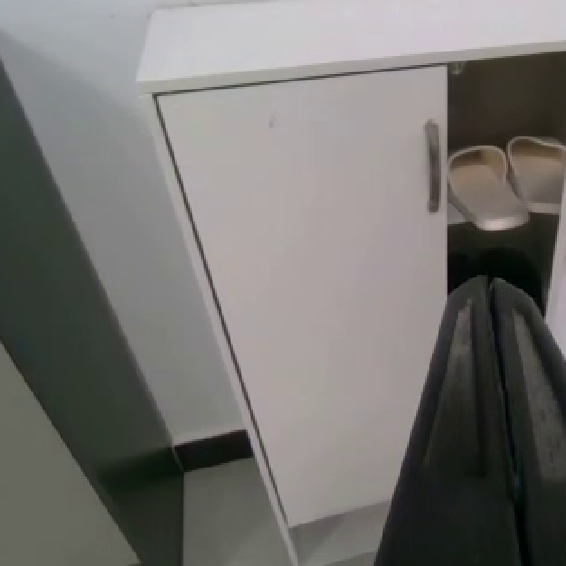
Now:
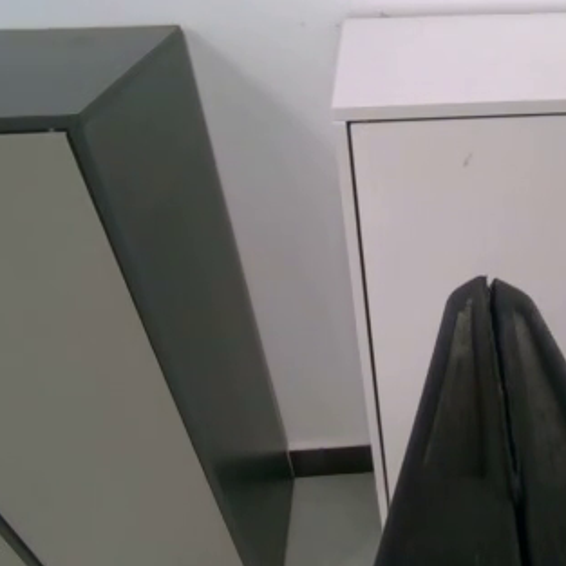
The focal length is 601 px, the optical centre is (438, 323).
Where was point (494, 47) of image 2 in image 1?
[293, 26]
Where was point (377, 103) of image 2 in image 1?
[179, 75]
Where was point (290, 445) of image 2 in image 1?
[173, 440]
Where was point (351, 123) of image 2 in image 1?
[157, 96]
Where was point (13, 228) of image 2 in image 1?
out of view
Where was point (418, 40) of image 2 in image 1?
[223, 24]
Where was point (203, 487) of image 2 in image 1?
[77, 473]
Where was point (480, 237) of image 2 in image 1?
[298, 192]
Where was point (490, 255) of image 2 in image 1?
[311, 208]
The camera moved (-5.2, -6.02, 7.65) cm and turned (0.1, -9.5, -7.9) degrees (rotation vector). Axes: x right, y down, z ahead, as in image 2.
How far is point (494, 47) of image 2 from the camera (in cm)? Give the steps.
Same point in image 1: (293, 26)
Lens distortion: small
Without the rotation = (293, 26) rotated by (-0.1, 9.5, 7.9) degrees = (436, 23)
Parallax in x = 436 - 494 = -58 px
Pixels from centre = 436 - 438 = -2 px
Depth = (focal length × move right - pixels from centre × move ahead) / parallax = (601 × (-5.2) - (-2) × 7.65) / (-58) = (-3125.2 - (-15.3)) / (-58) = -3109.9 / (-58) = 53.6 cm
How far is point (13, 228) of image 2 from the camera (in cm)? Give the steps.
Same point in image 1: out of view, so can't triangulate
Depth by eye ≈ 44.3 cm
